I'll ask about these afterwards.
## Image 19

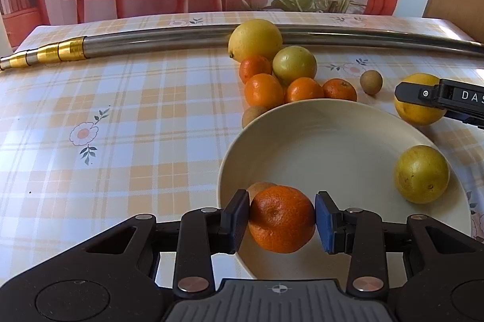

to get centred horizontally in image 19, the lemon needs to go left.
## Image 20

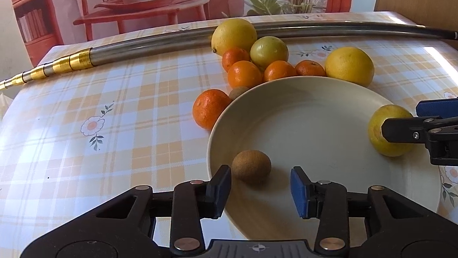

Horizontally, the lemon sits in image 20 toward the right.
